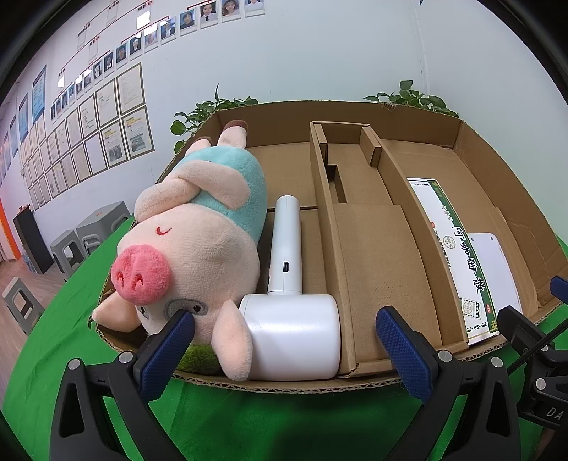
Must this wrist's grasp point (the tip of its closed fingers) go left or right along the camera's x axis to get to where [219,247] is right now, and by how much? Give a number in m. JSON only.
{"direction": "left", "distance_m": 0.034}

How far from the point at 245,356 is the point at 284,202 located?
14.2cm

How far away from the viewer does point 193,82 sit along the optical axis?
2.895 feet

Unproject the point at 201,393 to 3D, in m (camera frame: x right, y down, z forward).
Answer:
(-0.063, 0.115, 0.130)

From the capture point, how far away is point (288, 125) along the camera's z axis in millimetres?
313

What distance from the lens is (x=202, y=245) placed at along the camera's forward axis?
108 millimetres

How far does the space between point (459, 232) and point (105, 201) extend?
6.729 feet

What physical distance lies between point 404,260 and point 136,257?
173 mm

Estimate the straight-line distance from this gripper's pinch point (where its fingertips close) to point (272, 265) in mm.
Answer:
33

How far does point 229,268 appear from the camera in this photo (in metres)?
0.120

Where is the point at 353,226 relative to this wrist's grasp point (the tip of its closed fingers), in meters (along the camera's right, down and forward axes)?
(0.056, -0.049, 0.034)

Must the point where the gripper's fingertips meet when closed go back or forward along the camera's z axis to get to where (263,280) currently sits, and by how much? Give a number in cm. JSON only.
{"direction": "forward", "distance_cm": 3.6}

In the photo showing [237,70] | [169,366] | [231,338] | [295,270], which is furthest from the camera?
[237,70]

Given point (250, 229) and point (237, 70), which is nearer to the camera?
point (250, 229)

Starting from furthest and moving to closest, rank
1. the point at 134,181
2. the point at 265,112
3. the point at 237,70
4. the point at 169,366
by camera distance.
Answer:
the point at 134,181, the point at 237,70, the point at 265,112, the point at 169,366

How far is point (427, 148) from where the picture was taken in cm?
29.7

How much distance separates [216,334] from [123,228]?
511 millimetres

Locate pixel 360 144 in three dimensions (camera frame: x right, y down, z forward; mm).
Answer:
(99, -128, 247)

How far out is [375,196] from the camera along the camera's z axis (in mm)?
198

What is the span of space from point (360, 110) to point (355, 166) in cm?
14.3

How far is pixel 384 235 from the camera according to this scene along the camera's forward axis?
158mm

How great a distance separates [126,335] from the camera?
0.394ft

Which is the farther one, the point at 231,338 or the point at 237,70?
the point at 237,70

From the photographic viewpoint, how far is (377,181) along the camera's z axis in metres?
0.210

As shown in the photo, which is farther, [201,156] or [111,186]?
[111,186]

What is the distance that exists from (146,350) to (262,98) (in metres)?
1.175

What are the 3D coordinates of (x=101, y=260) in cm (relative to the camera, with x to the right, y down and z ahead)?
(-36.0, 3.3, 32.0)
